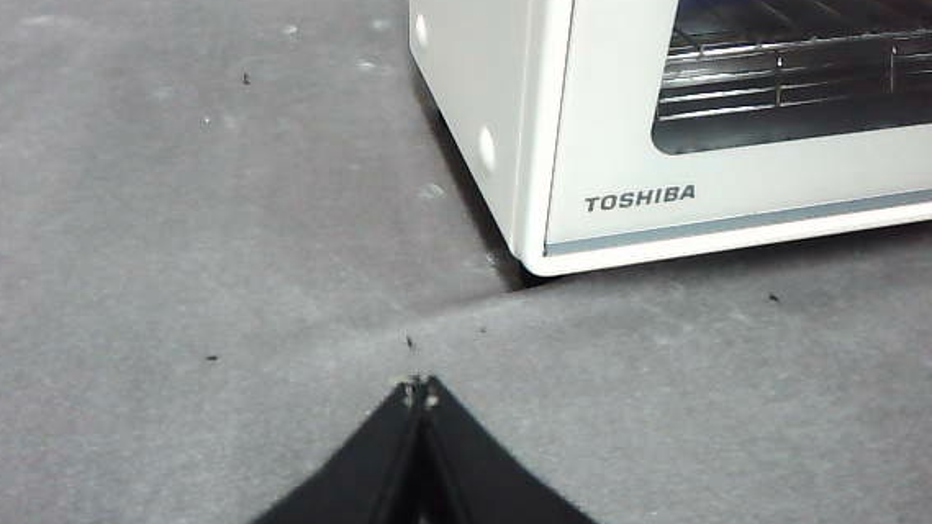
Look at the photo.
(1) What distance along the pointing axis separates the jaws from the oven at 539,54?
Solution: 12.2 centimeters
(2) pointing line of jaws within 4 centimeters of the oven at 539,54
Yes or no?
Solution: no
